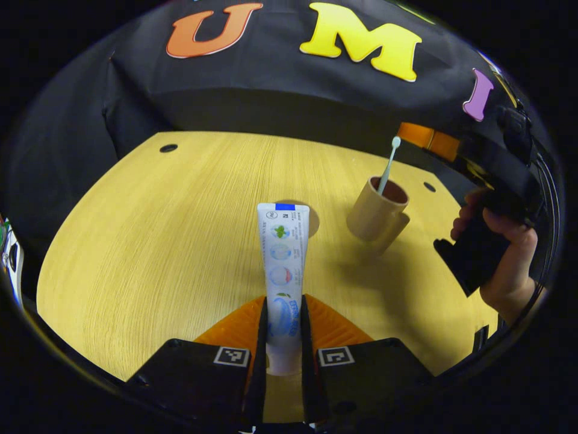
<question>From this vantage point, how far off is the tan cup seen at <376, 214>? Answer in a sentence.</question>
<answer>It's about 288 millimetres away.</answer>
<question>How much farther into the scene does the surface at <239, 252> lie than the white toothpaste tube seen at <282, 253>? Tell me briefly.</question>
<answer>Roughly 159 millimetres farther from the camera.</answer>
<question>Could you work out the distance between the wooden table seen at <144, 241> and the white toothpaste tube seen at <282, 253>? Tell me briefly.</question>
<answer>Straight line: 275 millimetres.</answer>
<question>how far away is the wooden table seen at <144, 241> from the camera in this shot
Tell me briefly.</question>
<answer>About 257 millimetres from the camera.</answer>
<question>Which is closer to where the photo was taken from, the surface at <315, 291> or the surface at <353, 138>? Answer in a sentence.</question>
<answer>The surface at <315, 291> is closer.</answer>
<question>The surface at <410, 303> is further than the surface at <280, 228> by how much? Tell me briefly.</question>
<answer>128 millimetres behind.</answer>
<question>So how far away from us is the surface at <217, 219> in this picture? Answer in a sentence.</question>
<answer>The surface at <217, 219> sits about 318 millimetres away.</answer>
